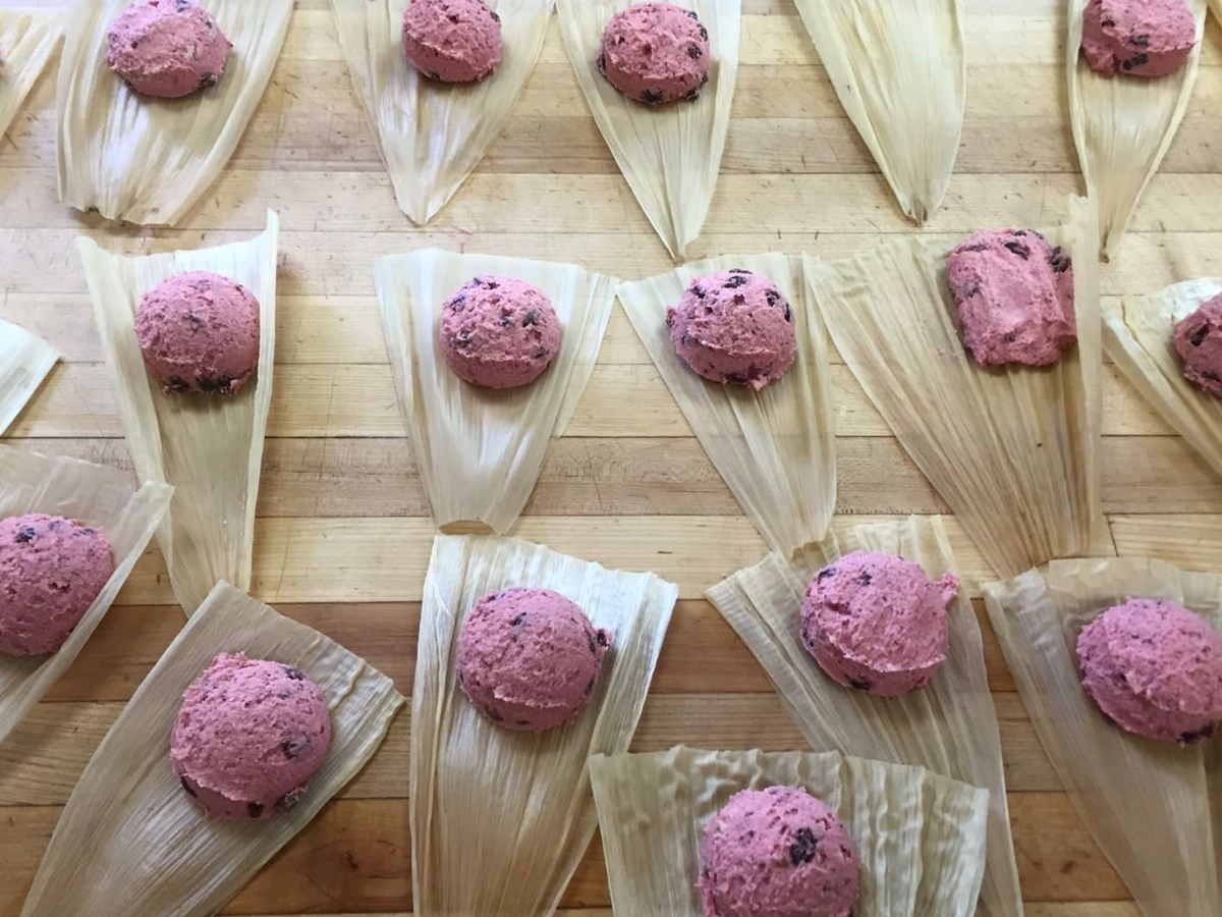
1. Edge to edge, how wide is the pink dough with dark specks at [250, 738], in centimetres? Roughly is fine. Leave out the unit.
6
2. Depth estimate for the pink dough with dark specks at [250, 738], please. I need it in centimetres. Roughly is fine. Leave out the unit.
49
